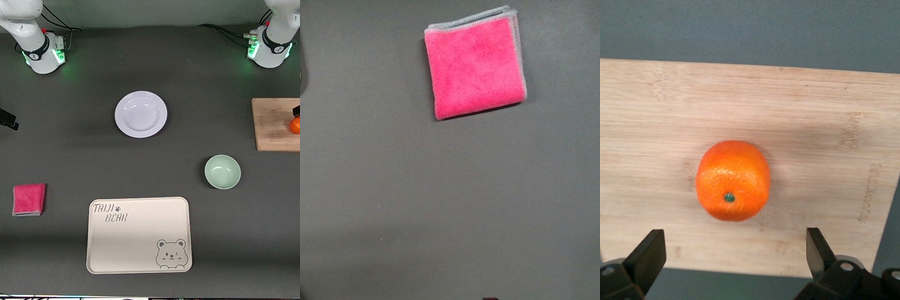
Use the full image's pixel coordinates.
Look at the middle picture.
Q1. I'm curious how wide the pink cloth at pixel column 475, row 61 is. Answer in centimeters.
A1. ~11.9 cm.

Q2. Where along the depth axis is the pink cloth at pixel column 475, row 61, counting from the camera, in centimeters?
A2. ~42.2 cm.

